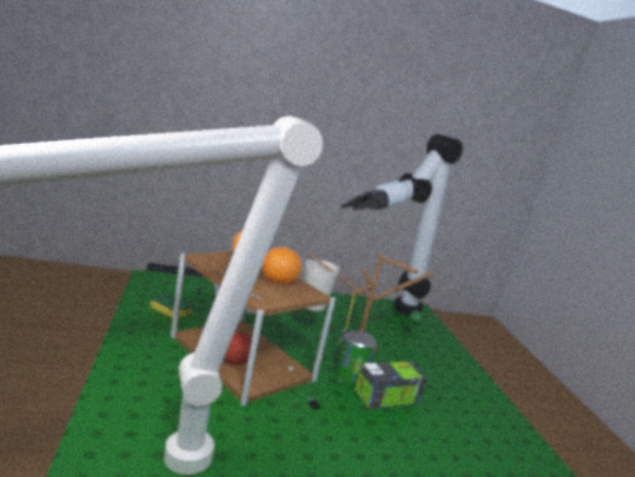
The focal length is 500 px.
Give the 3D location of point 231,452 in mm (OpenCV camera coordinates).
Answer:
(-150, 372, 856)

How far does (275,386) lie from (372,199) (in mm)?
565

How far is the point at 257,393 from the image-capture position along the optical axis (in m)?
1.02

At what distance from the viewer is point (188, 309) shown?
130.6 centimetres

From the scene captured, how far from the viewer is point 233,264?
727 mm

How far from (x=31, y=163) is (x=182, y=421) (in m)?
0.43

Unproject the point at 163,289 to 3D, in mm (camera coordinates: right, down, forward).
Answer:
(-428, 145, 1429)

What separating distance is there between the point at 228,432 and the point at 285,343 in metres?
0.38

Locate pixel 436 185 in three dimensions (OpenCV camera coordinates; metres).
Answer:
(0.355, -0.155, 1.473)

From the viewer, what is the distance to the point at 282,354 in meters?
1.18

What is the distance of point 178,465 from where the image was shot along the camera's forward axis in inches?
30.85

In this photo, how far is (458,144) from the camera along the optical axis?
1.43 meters

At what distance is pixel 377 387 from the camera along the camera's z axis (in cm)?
103.9

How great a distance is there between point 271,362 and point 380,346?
1.147 feet

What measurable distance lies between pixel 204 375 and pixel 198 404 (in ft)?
0.17

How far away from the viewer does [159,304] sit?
1.30m

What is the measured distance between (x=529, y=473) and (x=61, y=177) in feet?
3.14

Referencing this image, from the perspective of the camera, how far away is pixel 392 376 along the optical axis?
3.481 feet
